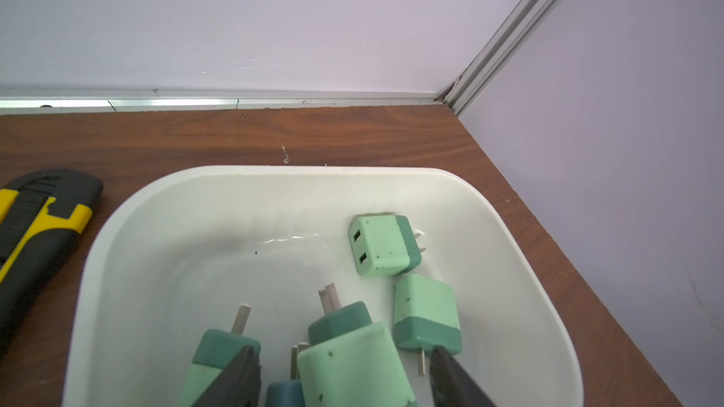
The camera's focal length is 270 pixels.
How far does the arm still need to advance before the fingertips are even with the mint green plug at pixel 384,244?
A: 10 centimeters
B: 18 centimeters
A: 10 centimeters
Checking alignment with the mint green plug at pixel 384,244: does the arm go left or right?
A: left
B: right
B: right
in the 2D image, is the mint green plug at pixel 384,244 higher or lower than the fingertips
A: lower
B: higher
B: higher
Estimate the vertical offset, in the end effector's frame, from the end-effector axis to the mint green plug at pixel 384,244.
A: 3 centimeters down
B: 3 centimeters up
A: 3 centimeters down
